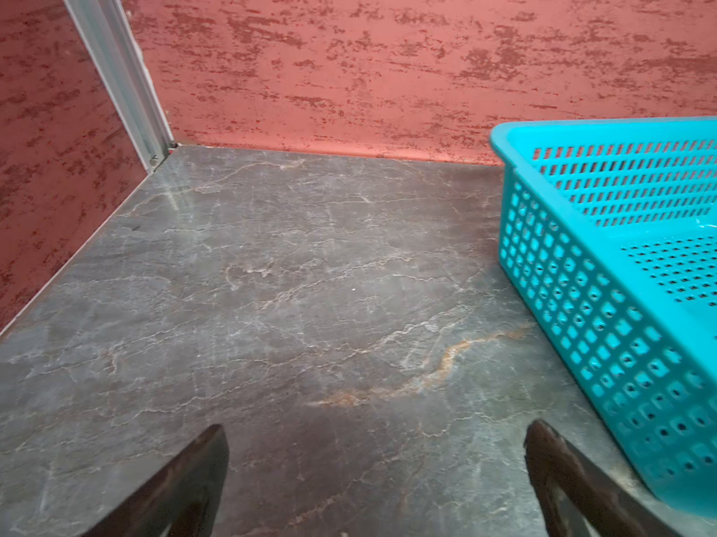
closest between the spot at pixel (x=544, y=273) and the spot at pixel (x=653, y=22) - the spot at pixel (x=544, y=273)
distance from camera to the spot at pixel (x=520, y=462) - 172 mm
d(the spot at pixel (x=163, y=87), the spot at pixel (x=653, y=22)) - 577 mm
depth of the spot at pixel (x=512, y=328) - 232 mm
extra camera distance the spot at pixel (x=163, y=87) compared to the spot at pixel (x=531, y=202) - 210 mm
measured distance the spot at pixel (x=531, y=202) to the spot at pixel (x=191, y=256) - 274 mm
the spot at pixel (x=191, y=256) distance from viewpoint - 275 mm
